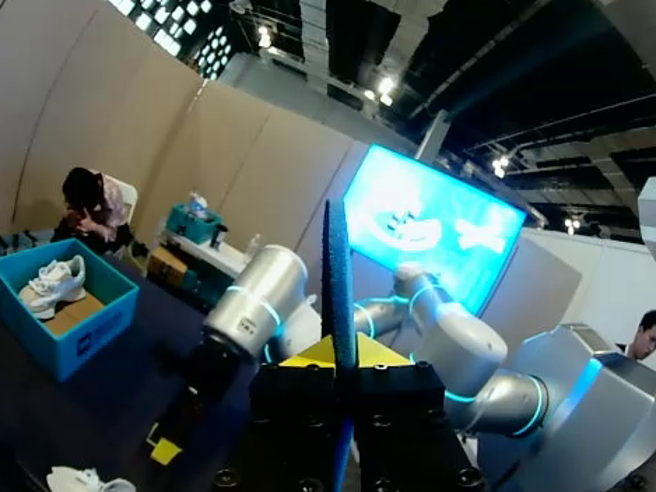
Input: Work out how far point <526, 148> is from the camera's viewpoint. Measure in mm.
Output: 5949 mm or so.
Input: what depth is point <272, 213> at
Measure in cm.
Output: That's 237.3 cm.
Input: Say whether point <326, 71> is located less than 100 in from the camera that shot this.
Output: no
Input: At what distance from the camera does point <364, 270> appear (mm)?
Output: It's roughly 2199 mm from the lens.
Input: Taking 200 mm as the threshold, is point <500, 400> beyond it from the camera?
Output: yes
